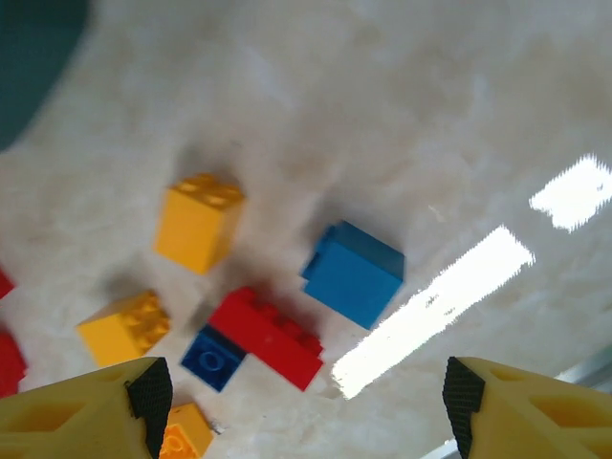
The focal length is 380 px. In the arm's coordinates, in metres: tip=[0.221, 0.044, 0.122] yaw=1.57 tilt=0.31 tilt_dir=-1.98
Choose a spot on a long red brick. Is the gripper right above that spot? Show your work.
Long red brick: pixel (268, 337)
Where the gripper would land: (359, 252)
Error right in the picture ~ -0.046 m
Error up in the picture ~ -0.052 m
Picture right, in the arm's axes = (cos(yaw), sin(yaw)) = (cos(1.57), sin(1.57)) = (0.001, 1.000)
Picture up, in the arm's axes = (-sin(yaw), cos(yaw)) = (-1.000, 0.001)
Move = error right * picture right + error up * picture up = -0.046 * (0.001, 1.000) + (-0.052) * (-1.000, 0.001) = (0.052, -0.046) m
Target = tip + move = (0.221, 0.044) + (0.052, -0.046) = (0.273, -0.002) m
Distance to move = sqrt(0.052**2 + (-0.046)**2) = 0.069 m
Lined up (within 0.02 m)? 0.069 >= 0.02, so no
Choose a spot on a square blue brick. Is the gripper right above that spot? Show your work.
Square blue brick: pixel (354, 273)
Where the gripper would land: (359, 252)
Error right in the picture ~ -0.002 m
Error up in the picture ~ -0.009 m
Picture right, in the arm's axes = (cos(yaw), sin(yaw)) = (cos(1.57), sin(1.57)) = (0.001, 1.000)
Picture up, in the arm's axes = (-sin(yaw), cos(yaw)) = (-1.000, 0.001)
Move = error right * picture right + error up * picture up = -0.002 * (0.001, 1.000) + (-0.009) * (-1.000, 0.001) = (0.009, -0.002) m
Target = tip + move = (0.221, 0.044) + (0.009, -0.002) = (0.230, 0.042) m
Distance to move = sqrt(0.009**2 + (-0.002)**2) = 0.009 m
Lined up (within 0.02 m)? 0.009 < 0.02, so yes
